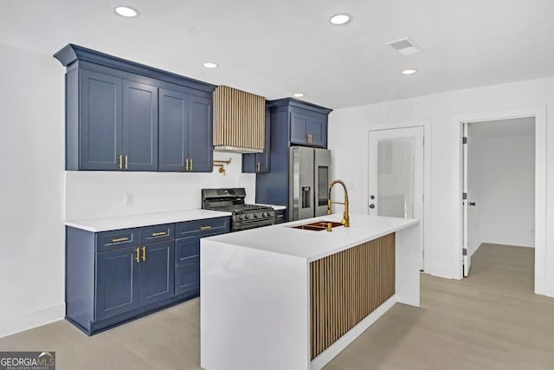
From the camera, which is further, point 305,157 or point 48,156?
point 305,157

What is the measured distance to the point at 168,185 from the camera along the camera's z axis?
157 inches

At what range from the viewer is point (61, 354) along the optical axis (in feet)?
8.21

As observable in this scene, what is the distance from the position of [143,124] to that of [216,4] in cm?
169

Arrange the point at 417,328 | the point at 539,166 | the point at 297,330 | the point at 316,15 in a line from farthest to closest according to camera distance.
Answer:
the point at 539,166, the point at 417,328, the point at 316,15, the point at 297,330

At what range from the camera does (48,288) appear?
10.0 feet

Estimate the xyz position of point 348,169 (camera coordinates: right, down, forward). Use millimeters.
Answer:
(1121, -245, 5305)

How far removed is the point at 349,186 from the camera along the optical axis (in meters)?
5.29

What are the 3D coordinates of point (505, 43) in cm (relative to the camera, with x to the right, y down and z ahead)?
(188, -116, 277)

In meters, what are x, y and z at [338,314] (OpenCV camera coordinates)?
(0.46, 0.98, 2.55)

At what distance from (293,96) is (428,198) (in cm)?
228

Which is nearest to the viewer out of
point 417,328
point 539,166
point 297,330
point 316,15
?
point 297,330

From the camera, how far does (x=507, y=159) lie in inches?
253

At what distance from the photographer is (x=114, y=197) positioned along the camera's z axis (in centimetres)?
348

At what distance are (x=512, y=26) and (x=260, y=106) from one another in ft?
9.48

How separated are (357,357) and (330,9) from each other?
2423 millimetres

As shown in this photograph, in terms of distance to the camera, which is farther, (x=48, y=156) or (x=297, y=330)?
(x=48, y=156)

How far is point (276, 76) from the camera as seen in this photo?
144 inches

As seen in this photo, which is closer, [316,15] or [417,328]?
[316,15]

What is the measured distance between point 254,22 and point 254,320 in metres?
1.99

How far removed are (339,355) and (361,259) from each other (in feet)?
2.60

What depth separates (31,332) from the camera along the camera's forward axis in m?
2.85

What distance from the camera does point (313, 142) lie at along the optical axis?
5.21 meters
